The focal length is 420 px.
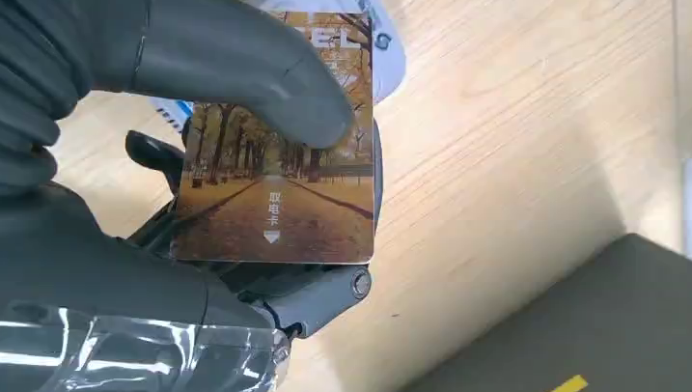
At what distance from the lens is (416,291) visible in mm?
404

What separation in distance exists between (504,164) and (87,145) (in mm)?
294

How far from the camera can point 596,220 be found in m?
0.434

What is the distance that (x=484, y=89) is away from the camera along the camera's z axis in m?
0.289

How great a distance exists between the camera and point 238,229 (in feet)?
0.390

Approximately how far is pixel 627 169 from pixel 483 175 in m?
0.170

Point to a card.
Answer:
(276,187)

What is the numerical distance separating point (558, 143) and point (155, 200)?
309 millimetres

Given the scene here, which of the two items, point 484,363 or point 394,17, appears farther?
point 484,363

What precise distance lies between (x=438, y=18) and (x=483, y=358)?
35.0cm

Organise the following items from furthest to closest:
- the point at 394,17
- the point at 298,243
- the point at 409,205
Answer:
1. the point at 409,205
2. the point at 394,17
3. the point at 298,243

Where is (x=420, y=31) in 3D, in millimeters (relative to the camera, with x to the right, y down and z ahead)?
(44, -98, 247)

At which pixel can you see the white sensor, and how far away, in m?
[388,66], 0.241 m

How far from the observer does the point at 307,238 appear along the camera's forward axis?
0.386ft

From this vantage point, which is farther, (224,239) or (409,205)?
(409,205)

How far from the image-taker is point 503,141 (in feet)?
1.062

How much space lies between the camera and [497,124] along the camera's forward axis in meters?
0.311

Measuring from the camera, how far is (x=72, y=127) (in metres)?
0.217

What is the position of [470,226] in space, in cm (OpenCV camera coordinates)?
(11.1, 2.7, 37.3)
